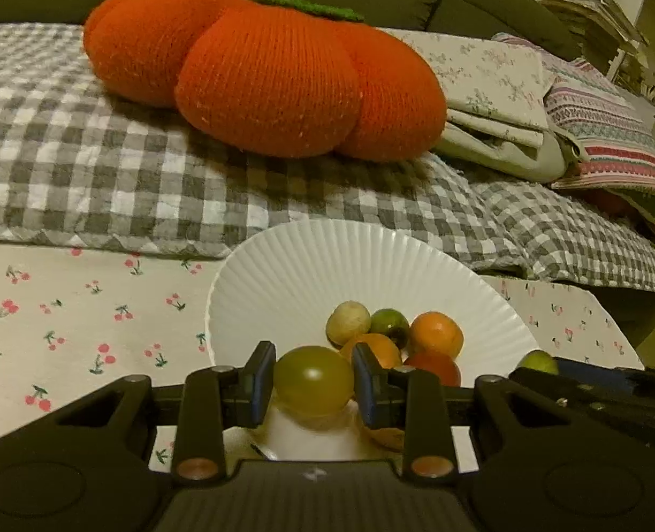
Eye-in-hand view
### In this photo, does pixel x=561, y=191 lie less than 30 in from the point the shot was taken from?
Yep.

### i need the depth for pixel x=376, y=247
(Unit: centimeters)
Maybe 28.7 cm.

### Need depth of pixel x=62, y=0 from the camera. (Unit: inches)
Roughly 18.6 in.

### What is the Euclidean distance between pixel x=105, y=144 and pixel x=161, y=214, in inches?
Roughly 2.7 in.

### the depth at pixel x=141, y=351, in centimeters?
Close to 19.1 cm.

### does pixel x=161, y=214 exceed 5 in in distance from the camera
Yep.

